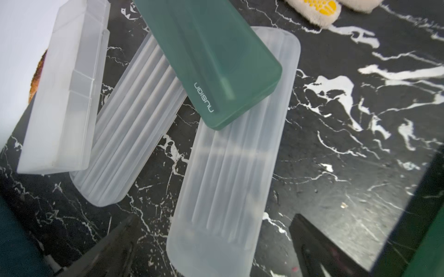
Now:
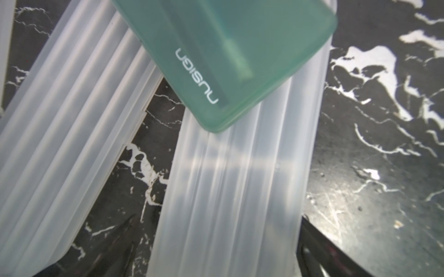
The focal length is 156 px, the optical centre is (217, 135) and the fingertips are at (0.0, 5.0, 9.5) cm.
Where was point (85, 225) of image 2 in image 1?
[135, 183]
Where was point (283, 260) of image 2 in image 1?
[256, 217]
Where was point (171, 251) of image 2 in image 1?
[187, 204]
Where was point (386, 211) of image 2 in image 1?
[336, 195]
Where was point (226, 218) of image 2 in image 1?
[222, 186]
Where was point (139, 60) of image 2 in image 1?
[174, 83]
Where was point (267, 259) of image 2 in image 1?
[246, 215]
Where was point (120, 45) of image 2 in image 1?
[164, 73]
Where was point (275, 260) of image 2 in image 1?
[251, 217]
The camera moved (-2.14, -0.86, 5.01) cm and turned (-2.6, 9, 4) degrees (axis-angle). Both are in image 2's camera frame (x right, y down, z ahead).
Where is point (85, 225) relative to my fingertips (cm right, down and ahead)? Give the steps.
In image 1: (135, 183)
Lens distortion: small
Without the rotation = (135, 183) rotated by (2.6, -9, -4) degrees = (106, 187)
Parallax in y = 187 − 225 = -38 px
Pixels from centre = 187 − 135 = 52 px
Depth = (focal length × move down − pixels from centre × move ahead) / parallax = (156 × (-0.86) − 52 × 5.01) / (-38) = (-134.16 − 260.52) / (-38) = -394.68 / (-38) = 10.4 cm
Right of the camera ≈ -8.8 cm
Down from the camera ≈ 5.7 cm
Offset = (right, down, depth) − fingertips = (-8.8, 5.7, 10.4) − (0.0, 5.0, 9.5) = (-8.8, 0.7, 0.9) cm
If I closed now, would that point be between the fingertips? no
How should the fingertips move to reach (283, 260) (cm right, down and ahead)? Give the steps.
In image 1: (256, 217)
Lens distortion: small
Without the rotation = (256, 217) rotated by (2.6, -9, -4) degrees = (235, 204)
Parallax in y = 204 − 260 = -56 px
Pixels from centre = 204 − 135 = 69 px
Depth = (focal length × move down − pixels from centre × move ahead) / parallax = (156 × (-0.86) − 69 × 5.01) / (-56) = (-134.16 − 345.69) / (-56) = -479.85 / (-56) = 8.6 cm
Right of the camera ≈ 3.7 cm
Down from the camera ≈ 6.5 cm
Offset = (right, down, depth) − fingertips = (3.7, 6.5, 8.6) − (0.0, 5.0, 9.5) = (3.7, 1.5, -0.9) cm
If I closed now, would that point be between the fingertips? maybe
